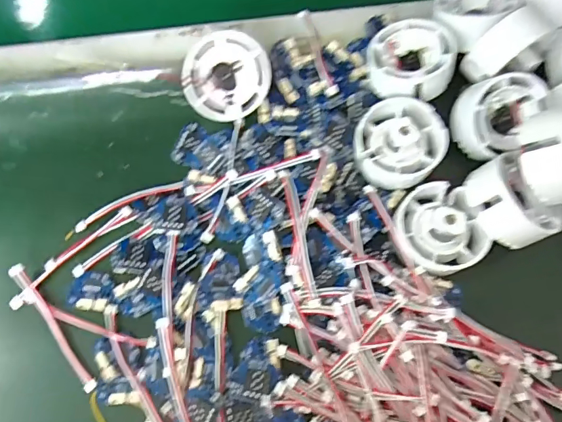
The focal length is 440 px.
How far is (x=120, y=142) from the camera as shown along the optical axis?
0.307 m

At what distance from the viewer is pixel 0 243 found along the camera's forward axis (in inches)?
11.16

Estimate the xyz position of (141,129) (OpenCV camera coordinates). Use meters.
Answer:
(-0.099, -0.058, 0.309)

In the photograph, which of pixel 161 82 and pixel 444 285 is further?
pixel 161 82

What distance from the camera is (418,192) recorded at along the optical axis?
0.275m

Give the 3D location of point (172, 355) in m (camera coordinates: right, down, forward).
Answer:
(-0.062, 0.082, 0.245)

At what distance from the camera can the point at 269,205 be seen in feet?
0.896

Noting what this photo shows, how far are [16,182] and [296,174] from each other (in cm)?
19.6

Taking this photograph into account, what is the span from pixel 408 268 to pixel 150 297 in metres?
0.155

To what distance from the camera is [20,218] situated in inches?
11.44

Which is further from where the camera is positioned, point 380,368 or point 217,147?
point 217,147

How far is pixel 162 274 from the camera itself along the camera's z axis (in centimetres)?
26.2

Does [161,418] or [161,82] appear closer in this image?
[161,418]

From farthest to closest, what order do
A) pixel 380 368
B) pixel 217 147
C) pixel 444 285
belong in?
pixel 217 147, pixel 444 285, pixel 380 368

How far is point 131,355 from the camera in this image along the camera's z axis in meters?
0.251

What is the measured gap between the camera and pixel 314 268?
0.269 meters

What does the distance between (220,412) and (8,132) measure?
0.243 metres

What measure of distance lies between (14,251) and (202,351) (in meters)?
0.144

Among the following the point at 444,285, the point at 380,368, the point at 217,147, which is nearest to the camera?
the point at 380,368

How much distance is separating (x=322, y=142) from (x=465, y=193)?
0.092m

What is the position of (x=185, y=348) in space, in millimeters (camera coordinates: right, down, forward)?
(-55, 79, 248)

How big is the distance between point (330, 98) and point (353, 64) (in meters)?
0.039

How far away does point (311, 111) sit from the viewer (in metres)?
0.305
